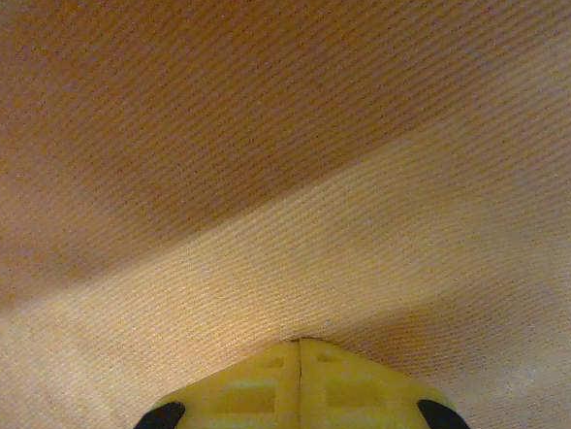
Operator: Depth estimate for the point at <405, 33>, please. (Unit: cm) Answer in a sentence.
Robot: The range from the camera to the point at <405, 33> is 5.8cm.
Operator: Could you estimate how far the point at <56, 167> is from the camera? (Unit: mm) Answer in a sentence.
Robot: The point at <56, 167> appears at a camera distance of 79mm.
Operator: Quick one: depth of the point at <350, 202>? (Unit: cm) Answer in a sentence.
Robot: From the viewpoint of this photo, the point at <350, 202> is 7.2cm away.
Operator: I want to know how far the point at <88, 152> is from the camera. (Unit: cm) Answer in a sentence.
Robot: The z-distance from the camera to the point at <88, 152> is 7.6cm.
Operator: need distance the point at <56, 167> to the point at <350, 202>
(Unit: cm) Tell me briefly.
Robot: Straight-line distance, the point at <56, 167> to the point at <350, 202>: 6.0cm.
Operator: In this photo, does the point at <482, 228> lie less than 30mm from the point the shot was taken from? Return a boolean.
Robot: false
